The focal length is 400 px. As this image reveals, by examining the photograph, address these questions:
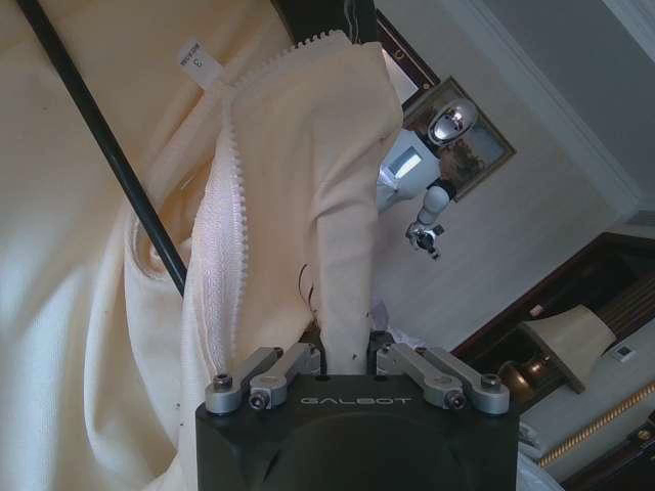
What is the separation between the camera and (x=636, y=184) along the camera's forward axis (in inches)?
122.32

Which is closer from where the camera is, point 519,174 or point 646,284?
point 646,284

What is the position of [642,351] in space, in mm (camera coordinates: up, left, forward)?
(-523, -1621, 2002)

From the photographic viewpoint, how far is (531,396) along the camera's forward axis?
2.083 meters

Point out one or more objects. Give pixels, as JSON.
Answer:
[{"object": "clothes", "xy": [328, 153]}, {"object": "dark bar", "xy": [110, 150]}]

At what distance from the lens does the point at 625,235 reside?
2908 mm

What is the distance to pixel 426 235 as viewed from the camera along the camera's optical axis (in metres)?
1.621

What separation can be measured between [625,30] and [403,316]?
240.3cm

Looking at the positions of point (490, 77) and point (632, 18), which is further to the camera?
point (490, 77)

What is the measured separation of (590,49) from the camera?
2.487 metres

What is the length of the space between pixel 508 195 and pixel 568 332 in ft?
5.007

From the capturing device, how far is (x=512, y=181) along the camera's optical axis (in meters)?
3.221

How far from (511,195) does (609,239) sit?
78.6 centimetres

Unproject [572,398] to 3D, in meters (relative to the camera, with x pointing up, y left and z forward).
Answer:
(-0.790, -1.314, 2.075)

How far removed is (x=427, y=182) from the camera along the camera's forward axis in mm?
1734

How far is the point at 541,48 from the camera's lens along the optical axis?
284.8 centimetres

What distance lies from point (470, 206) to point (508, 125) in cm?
69.9
